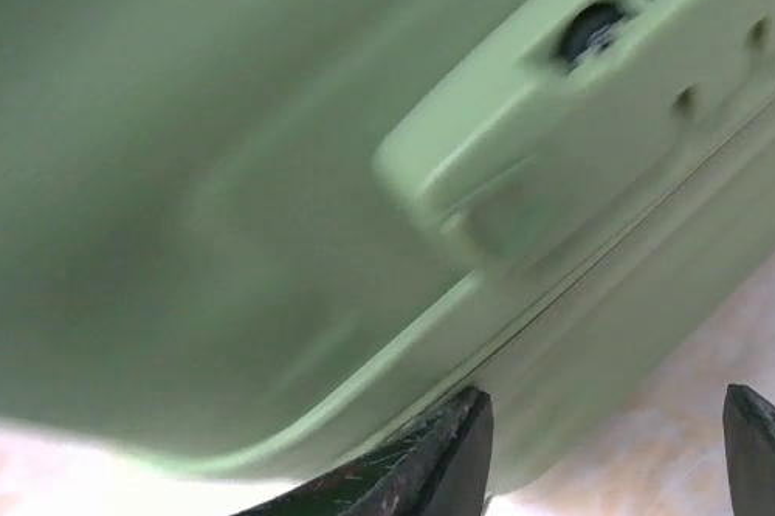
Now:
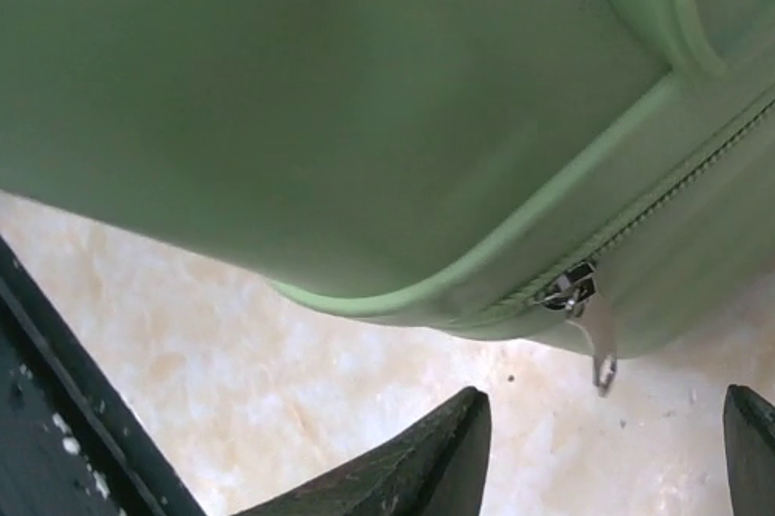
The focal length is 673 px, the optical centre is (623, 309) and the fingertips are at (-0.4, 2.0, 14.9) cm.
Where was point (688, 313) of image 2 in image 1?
[554, 445]
